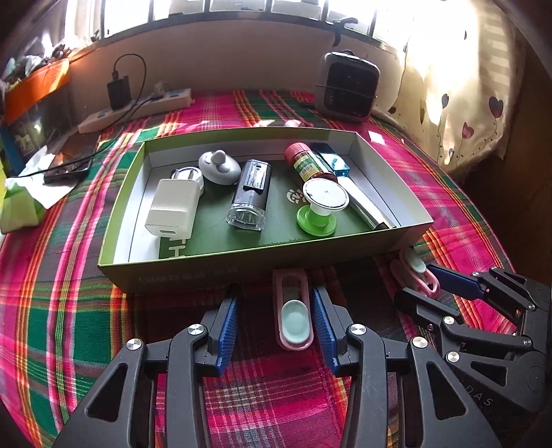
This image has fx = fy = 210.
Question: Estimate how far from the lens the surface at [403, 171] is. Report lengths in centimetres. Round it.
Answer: Around 26 cm

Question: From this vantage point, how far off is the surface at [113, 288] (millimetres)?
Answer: Around 115 mm

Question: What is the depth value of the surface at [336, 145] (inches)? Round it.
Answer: Around 9 in

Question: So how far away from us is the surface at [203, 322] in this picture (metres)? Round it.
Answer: Around 0.09 m

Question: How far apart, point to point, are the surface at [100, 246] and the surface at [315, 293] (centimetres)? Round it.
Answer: Around 17 cm

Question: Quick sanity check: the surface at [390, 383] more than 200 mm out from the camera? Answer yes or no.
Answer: No

